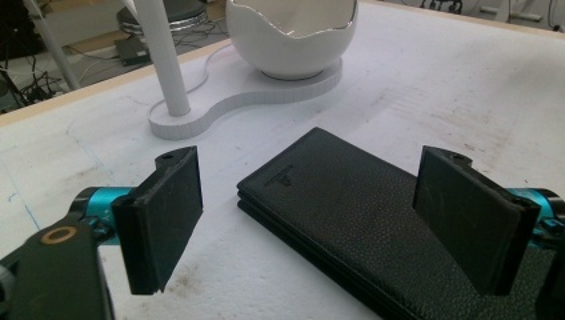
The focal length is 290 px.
(1) the spot at (x=293, y=211) or the spot at (x=160, y=207) nearer to camera
Solution: The spot at (x=160, y=207)
(2) Depth difference? the spot at (x=111, y=88) vs. the spot at (x=167, y=195). I need it in centimeters.
Solution: 26.0 centimeters
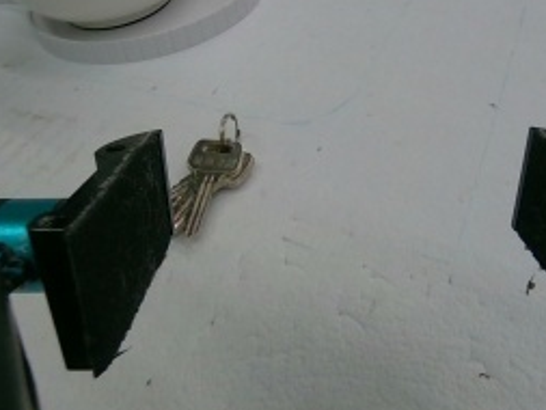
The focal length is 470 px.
(3) the spot at (x=460, y=324) or the spot at (x=253, y=208) nearer to camera
Solution: The spot at (x=460, y=324)
(4) Depth difference? the spot at (x=421, y=124) vs. the spot at (x=197, y=318). I need it in centimeters.
Solution: 4.7 centimeters
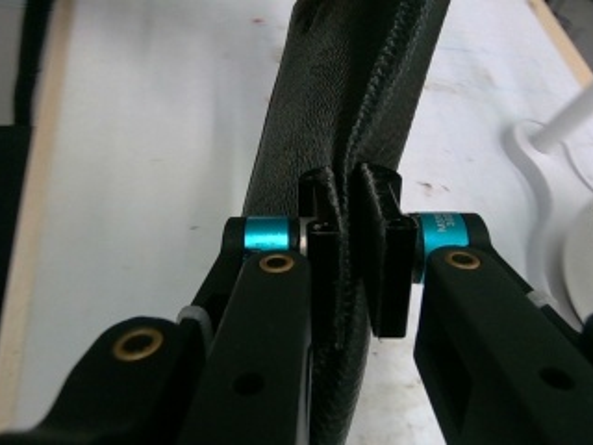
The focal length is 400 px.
(5) the spot at (x=516, y=219) or the spot at (x=10, y=390) nearer to camera
Solution: The spot at (x=10, y=390)
(6) Depth difference? the spot at (x=471, y=78) vs. the spot at (x=345, y=397). I need it in centimeters.
Solution: 27.5 centimeters
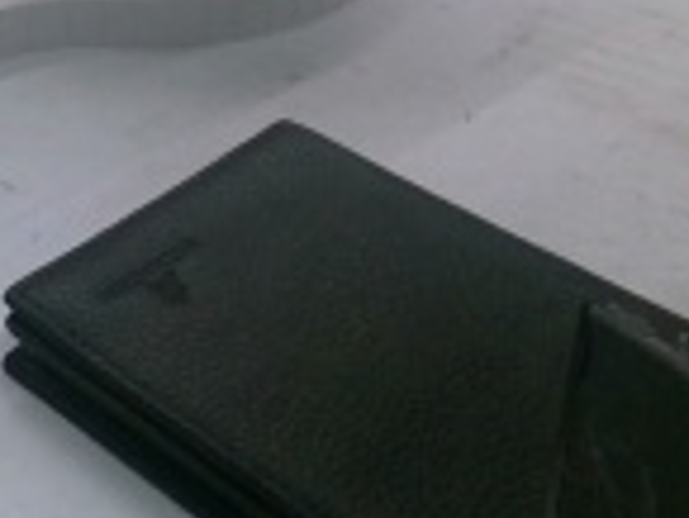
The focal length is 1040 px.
(7) the spot at (x=211, y=320) or the spot at (x=102, y=168) nearer to camera
Solution: The spot at (x=211, y=320)
(8) Depth difference? the spot at (x=449, y=163) vs. the spot at (x=87, y=349). I need it in centimeters.
Solution: 9.6 centimeters
